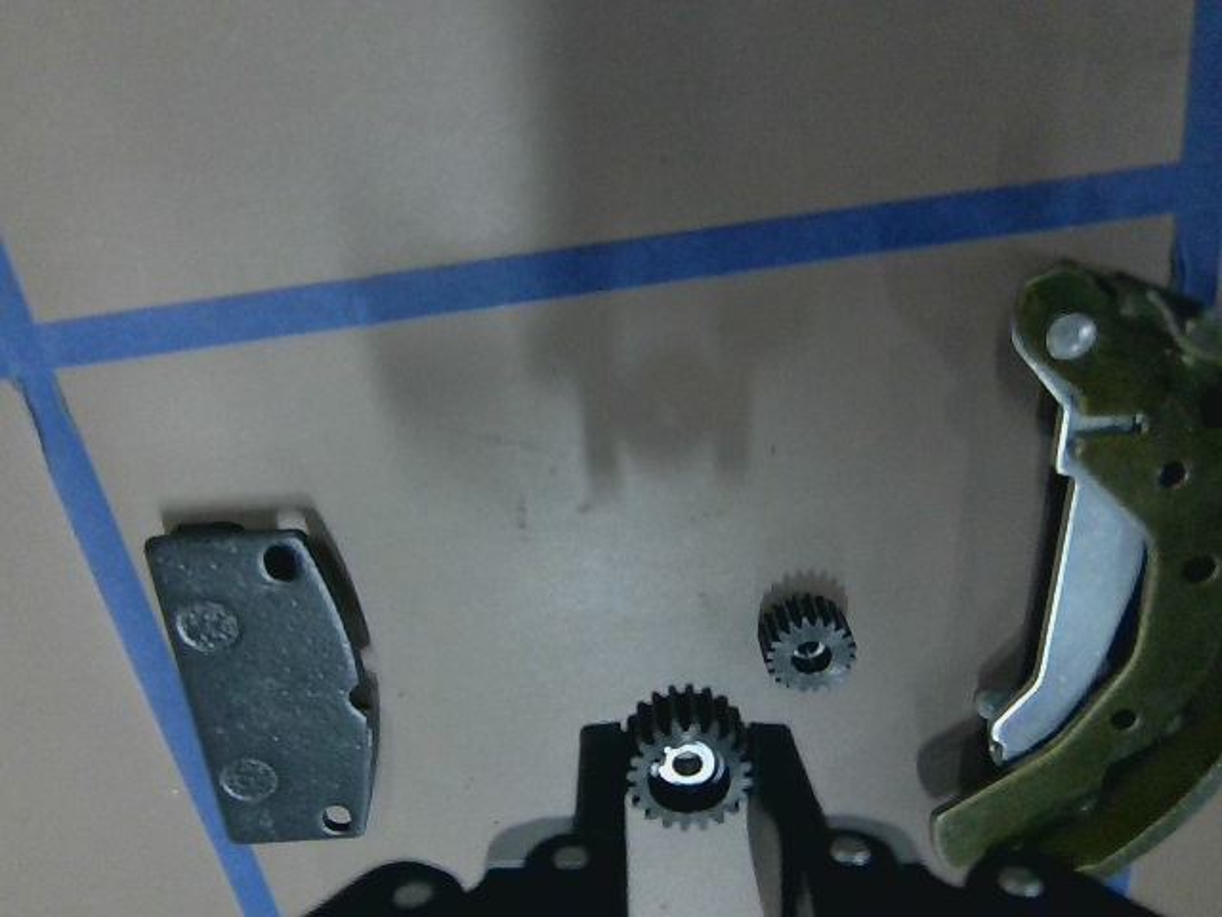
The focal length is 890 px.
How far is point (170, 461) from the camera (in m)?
0.19
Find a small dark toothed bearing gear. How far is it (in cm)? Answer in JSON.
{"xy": [697, 721], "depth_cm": 14.7}
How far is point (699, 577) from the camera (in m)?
0.21
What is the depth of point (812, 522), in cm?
20.4
